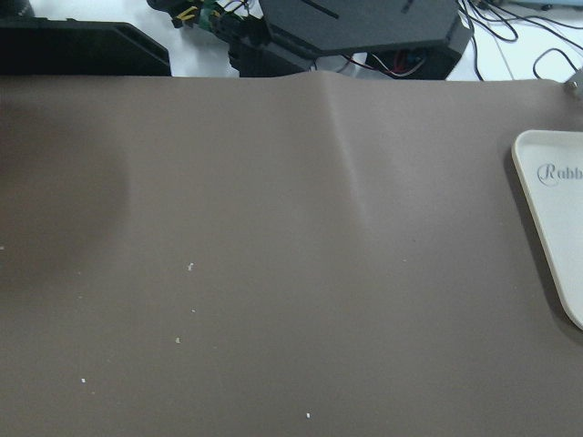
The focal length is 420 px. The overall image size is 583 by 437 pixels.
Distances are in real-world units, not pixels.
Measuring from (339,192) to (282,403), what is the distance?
194 millimetres

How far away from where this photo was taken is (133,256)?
1.143ft

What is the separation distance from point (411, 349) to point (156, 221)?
24.2cm

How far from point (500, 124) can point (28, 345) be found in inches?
19.80

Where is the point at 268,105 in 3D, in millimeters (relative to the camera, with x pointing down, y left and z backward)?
(-119, 24, -435)

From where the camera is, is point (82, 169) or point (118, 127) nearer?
point (82, 169)

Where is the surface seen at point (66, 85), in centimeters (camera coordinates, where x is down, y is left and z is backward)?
(-13.0, 21.7, -40.6)

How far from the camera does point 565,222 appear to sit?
0.43 meters

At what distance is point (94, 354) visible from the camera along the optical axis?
12.33 inches

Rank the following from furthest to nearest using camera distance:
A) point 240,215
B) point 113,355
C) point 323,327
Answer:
point 240,215 > point 323,327 > point 113,355

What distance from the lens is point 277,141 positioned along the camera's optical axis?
1.375ft

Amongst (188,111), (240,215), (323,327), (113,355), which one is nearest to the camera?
(113,355)

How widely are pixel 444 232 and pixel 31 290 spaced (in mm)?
358

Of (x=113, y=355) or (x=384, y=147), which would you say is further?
(x=384, y=147)

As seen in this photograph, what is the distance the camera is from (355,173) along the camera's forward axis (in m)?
0.42

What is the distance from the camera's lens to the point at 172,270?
34.9 cm

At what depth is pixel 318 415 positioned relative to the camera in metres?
0.32

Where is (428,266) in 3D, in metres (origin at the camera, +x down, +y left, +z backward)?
(0.042, -0.126, -0.390)

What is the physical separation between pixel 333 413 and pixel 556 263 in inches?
10.07

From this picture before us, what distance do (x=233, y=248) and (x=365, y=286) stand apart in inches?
4.72

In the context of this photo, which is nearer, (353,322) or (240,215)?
(353,322)

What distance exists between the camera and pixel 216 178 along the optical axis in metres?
0.39

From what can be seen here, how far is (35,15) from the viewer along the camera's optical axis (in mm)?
565
